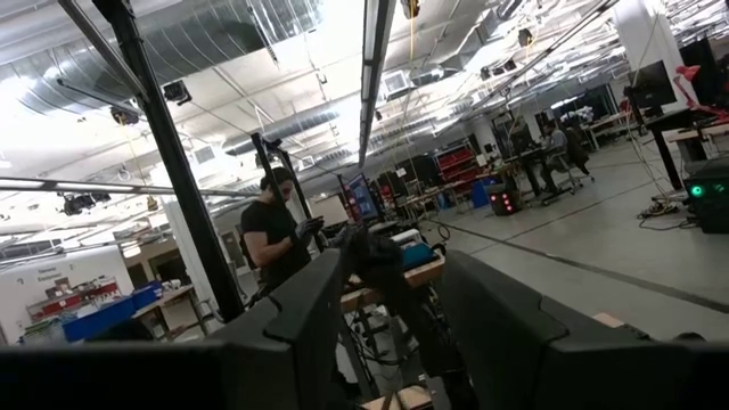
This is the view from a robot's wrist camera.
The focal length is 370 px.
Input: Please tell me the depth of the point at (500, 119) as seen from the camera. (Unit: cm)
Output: 596 cm or so.
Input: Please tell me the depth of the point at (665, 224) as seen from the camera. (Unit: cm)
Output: 347 cm or so.
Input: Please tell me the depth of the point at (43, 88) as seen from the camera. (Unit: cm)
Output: 236 cm or so.
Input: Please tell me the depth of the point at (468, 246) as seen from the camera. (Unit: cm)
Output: 519 cm or so.
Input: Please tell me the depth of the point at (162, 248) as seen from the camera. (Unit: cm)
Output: 531 cm or so.
